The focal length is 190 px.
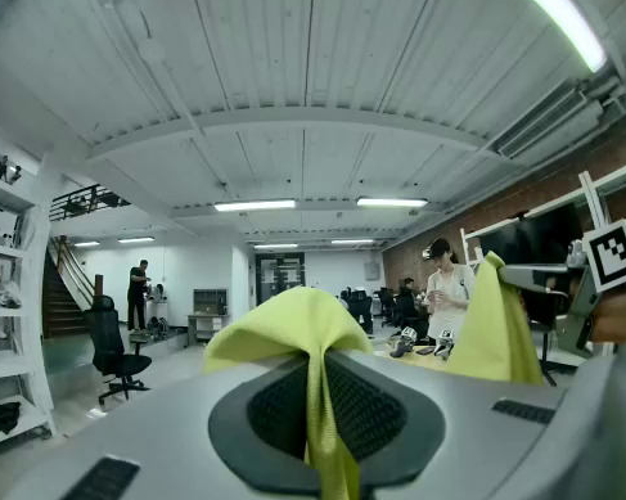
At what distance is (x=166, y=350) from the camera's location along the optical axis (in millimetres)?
2896

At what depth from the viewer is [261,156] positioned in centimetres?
226.5

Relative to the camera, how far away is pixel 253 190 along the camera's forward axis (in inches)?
120.90

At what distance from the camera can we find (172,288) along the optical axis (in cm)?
411.7

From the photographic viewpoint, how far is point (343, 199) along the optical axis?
3.597 m

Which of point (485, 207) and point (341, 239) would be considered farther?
point (341, 239)

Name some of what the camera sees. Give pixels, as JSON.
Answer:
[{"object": "cloth", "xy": [318, 384]}]

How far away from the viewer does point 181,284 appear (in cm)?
416.6

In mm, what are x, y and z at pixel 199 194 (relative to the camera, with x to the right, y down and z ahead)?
(-1924, -950, 2982)

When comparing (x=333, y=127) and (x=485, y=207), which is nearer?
(x=333, y=127)

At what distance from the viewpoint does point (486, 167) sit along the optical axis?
91.31 inches

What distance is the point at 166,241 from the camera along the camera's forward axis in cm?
433.3

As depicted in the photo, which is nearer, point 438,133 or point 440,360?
point 440,360

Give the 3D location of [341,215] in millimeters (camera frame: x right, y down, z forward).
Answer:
(633, -787, 4287)

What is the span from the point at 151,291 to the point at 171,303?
22.97 inches

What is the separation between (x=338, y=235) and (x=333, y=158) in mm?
2776

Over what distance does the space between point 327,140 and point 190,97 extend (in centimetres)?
147.6

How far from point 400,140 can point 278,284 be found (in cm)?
425.9
